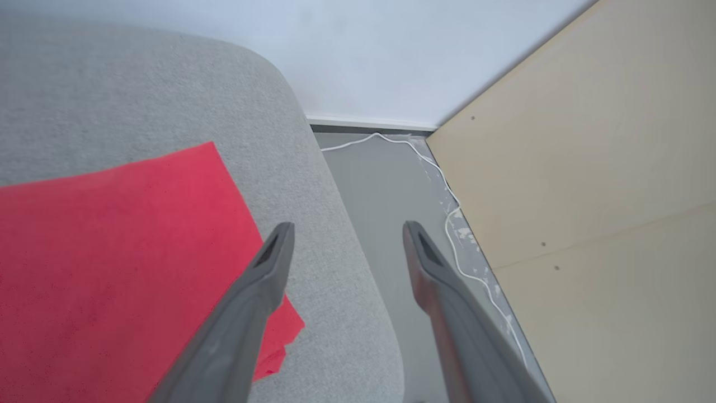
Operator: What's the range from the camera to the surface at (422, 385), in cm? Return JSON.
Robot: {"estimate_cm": 62.0}
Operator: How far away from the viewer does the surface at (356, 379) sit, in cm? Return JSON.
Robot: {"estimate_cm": 25.6}
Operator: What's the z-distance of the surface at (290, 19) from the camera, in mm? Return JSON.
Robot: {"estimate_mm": 471}
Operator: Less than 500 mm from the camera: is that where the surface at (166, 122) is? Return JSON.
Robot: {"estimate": true}
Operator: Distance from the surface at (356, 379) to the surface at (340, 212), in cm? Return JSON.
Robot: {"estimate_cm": 17.6}
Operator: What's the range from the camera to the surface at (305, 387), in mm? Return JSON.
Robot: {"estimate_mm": 227}
